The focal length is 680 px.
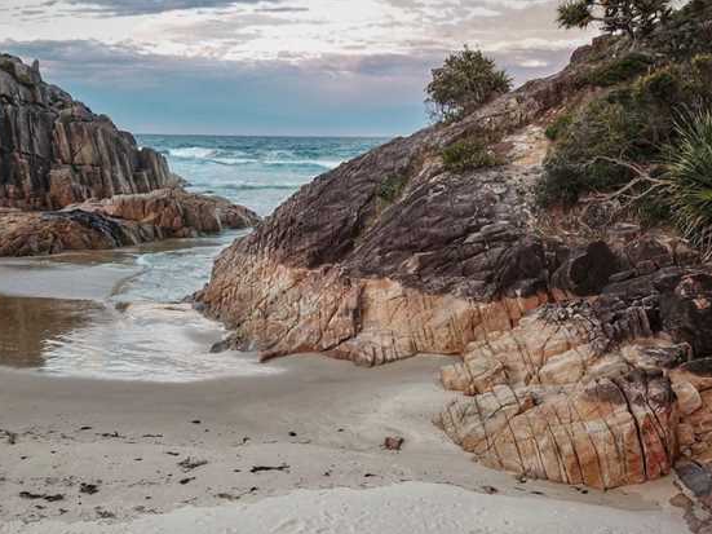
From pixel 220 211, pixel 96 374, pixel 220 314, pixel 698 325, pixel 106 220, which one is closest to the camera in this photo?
pixel 698 325

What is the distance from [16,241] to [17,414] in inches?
819

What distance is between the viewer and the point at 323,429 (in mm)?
9642

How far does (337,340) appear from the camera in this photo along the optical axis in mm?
13074

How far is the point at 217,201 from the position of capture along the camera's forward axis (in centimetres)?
4150

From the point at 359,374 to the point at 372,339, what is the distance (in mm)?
981

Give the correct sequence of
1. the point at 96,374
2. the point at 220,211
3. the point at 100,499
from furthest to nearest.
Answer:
the point at 220,211 > the point at 96,374 > the point at 100,499

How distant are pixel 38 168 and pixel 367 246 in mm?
36263

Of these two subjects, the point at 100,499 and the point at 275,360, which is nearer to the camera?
the point at 100,499

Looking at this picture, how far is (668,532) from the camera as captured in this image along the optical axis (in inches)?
268

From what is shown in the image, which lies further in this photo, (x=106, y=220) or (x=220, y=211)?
(x=220, y=211)

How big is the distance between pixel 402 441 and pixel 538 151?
9.19m

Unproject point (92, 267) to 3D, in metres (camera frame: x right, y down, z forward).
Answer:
(-10.25, 0.00, 25.83)

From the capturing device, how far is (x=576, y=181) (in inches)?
536

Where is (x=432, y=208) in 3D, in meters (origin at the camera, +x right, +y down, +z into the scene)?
(1.56, -1.20, 14.49)

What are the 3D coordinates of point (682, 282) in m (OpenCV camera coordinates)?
(4.27, 0.21, 9.38)

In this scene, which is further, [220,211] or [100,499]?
[220,211]

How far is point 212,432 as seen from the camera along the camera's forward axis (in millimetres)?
9346

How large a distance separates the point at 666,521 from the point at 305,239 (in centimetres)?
1042

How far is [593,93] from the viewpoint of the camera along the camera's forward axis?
1736 cm

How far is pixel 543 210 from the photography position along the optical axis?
13.8 metres

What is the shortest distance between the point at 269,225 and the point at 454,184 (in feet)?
16.9

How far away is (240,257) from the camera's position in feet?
58.9
